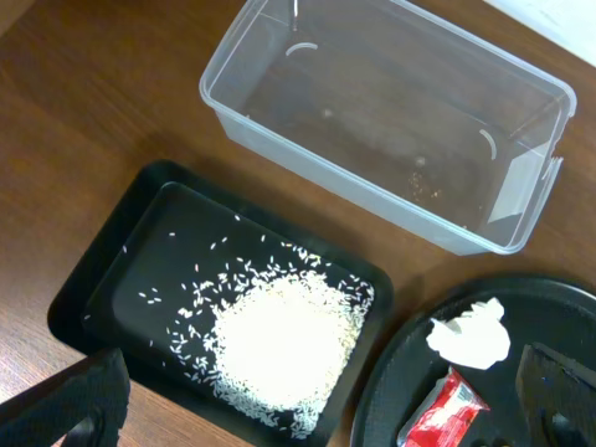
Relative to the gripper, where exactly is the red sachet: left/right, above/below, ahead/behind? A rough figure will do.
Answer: Right: 4 inches, then down: 11 inches, then forward: 7 inches.
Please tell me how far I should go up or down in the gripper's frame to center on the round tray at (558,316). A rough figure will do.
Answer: Down: 8 inches.
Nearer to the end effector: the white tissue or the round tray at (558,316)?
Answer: The white tissue.
